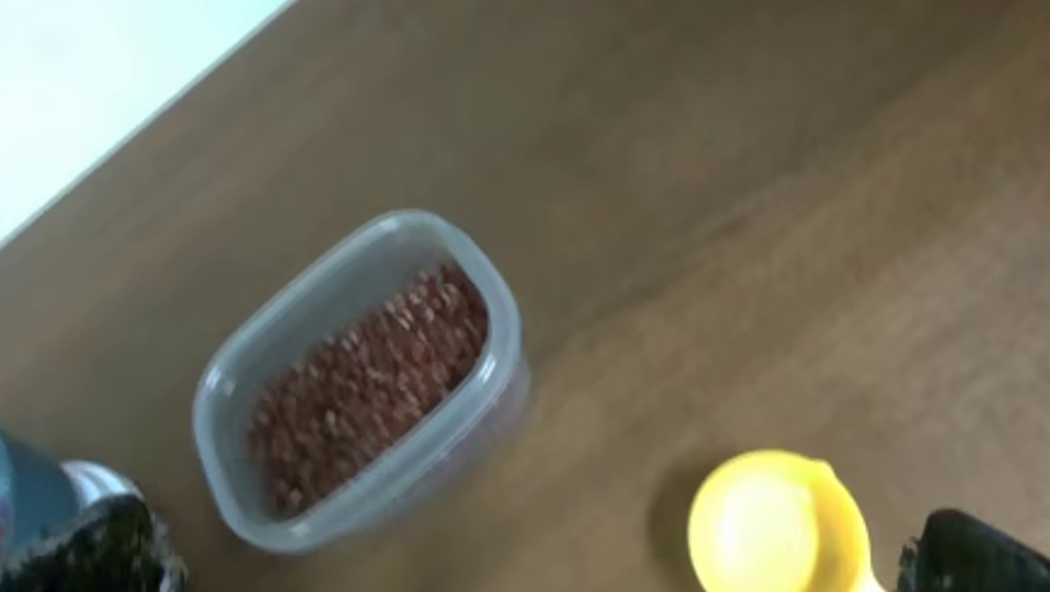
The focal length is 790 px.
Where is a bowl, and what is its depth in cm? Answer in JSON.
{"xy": [406, 243], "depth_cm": 39.0}
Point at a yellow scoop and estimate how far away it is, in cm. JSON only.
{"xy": [777, 525], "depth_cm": 31.3}
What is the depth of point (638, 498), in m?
0.355
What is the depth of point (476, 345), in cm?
38.4
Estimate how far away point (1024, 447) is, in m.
0.307
